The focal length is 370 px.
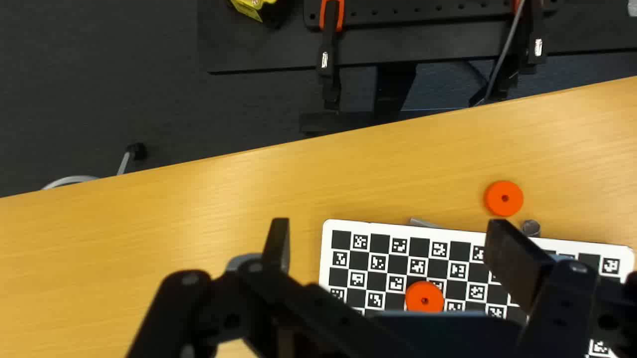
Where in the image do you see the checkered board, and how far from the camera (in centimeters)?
(327, 248), 38.6 centimeters

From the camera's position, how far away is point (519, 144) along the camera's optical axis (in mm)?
380

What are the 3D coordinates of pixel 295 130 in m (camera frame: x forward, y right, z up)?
(1.508, -0.100, 0.210)

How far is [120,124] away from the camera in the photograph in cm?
162.5

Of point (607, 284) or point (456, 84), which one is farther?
point (456, 84)

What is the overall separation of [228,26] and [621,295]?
500mm

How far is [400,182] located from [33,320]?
474 mm

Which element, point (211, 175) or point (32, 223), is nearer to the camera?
point (211, 175)

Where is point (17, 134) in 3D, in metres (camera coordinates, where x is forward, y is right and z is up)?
(1.701, -1.408, 0.216)

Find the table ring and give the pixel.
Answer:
[503,198]

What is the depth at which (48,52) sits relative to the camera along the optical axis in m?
1.685

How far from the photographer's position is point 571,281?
107 mm

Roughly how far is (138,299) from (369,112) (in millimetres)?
1126

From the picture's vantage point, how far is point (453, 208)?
1.269 ft

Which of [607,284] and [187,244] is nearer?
[607,284]

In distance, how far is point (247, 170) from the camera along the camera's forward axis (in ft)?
1.368

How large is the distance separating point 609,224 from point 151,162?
1.611 metres

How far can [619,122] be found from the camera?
0.367 m

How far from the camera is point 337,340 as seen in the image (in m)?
0.079
